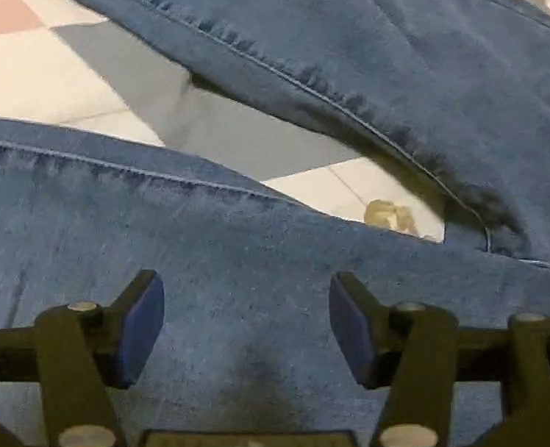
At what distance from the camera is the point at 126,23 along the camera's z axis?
0.954 feet

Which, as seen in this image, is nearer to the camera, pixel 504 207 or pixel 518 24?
pixel 504 207

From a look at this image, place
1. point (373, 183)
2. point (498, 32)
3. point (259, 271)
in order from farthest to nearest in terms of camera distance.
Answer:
1. point (498, 32)
2. point (373, 183)
3. point (259, 271)

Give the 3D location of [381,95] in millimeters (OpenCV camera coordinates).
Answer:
(61, -72, 305)

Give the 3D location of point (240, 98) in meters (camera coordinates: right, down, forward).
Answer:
(-0.020, -0.070, 0.302)

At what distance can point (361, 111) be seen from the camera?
298mm

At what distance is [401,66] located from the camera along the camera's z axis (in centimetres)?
32.0

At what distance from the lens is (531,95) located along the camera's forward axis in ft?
1.141

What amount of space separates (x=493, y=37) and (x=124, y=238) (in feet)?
0.966

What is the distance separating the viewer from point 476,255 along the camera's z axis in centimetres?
28.7

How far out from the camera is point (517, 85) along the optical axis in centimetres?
34.8

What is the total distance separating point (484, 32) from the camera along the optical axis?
1.194ft

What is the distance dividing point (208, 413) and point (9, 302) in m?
0.108

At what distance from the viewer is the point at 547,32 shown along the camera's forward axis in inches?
14.95

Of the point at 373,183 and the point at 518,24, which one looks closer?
the point at 373,183

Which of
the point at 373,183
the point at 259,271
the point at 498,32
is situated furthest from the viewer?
the point at 498,32

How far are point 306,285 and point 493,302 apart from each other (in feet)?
0.353

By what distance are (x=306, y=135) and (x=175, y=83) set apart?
0.079 m

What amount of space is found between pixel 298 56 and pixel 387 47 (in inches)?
2.38

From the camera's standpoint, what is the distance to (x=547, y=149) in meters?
0.330

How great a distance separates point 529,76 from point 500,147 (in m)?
0.084

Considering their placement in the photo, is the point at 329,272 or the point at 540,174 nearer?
the point at 329,272

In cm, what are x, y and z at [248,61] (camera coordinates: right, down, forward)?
(-1.5, -9.2, 30.3)
